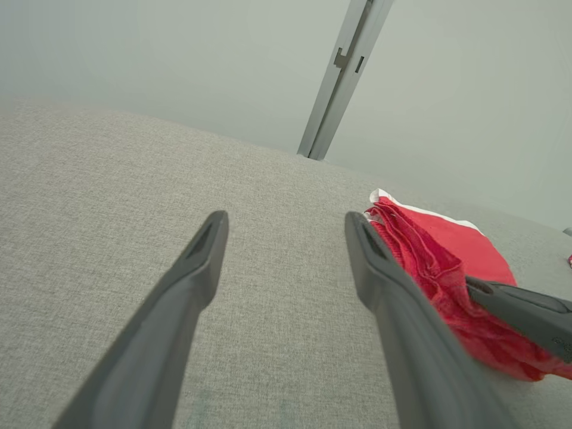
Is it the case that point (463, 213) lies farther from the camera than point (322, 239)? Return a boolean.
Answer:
True
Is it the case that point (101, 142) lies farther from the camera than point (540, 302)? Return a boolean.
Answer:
True
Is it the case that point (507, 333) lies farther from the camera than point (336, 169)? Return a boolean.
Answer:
False
